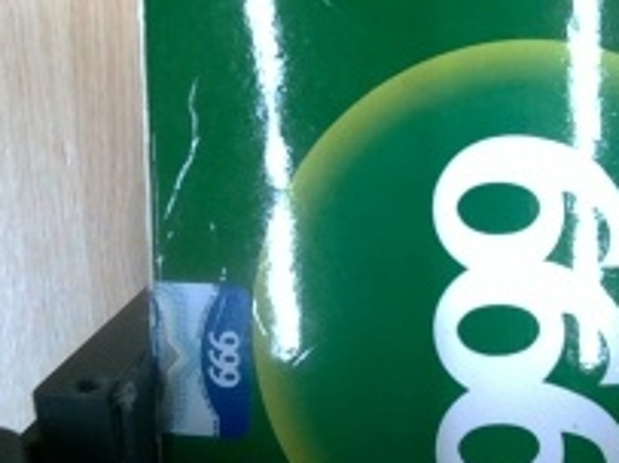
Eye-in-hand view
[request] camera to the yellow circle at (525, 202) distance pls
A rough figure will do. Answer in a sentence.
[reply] The image puts the yellow circle at (525, 202) at a depth of 7 centimetres.
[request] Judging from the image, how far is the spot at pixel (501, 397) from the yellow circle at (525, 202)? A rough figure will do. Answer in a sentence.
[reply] A string stretched from the spot at pixel (501, 397) to the yellow circle at (525, 202) would measure 2 centimetres.
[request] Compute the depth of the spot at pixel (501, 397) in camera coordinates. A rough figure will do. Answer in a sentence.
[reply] The spot at pixel (501, 397) is at a depth of 7 centimetres.
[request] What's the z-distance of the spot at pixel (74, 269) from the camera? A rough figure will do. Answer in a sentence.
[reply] The camera depth at the spot at pixel (74, 269) is 14 centimetres.
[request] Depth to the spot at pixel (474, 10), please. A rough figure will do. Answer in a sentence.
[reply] From where the picture was taken, the spot at pixel (474, 10) is about 7 centimetres away.
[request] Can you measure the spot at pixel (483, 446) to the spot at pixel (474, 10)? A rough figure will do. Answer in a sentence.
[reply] The spot at pixel (483, 446) and the spot at pixel (474, 10) are 5 centimetres apart.
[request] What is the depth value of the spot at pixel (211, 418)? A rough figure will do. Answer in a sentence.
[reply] The camera depth at the spot at pixel (211, 418) is 7 centimetres.
